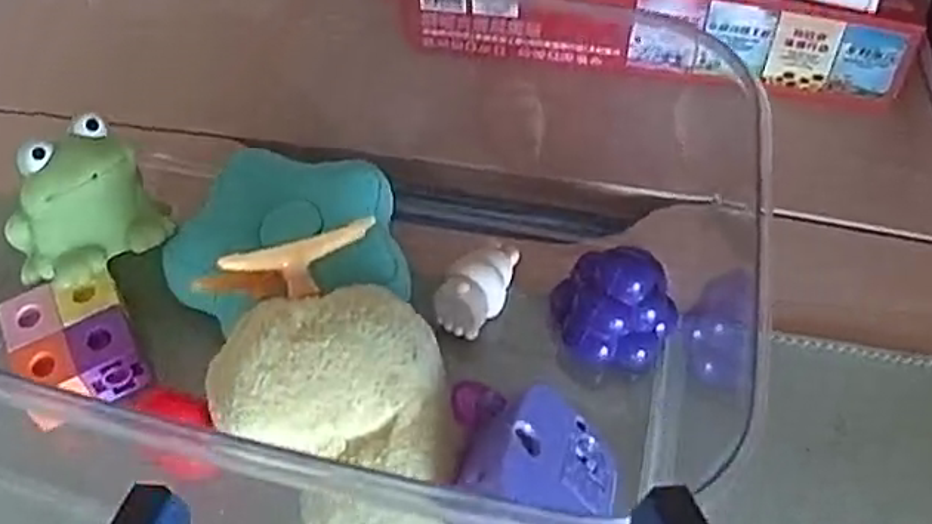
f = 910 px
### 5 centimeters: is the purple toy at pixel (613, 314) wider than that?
no

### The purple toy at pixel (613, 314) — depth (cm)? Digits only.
26.6

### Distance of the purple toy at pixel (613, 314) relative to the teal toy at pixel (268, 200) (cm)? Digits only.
11.5

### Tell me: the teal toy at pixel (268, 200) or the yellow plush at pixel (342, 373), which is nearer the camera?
yellow plush

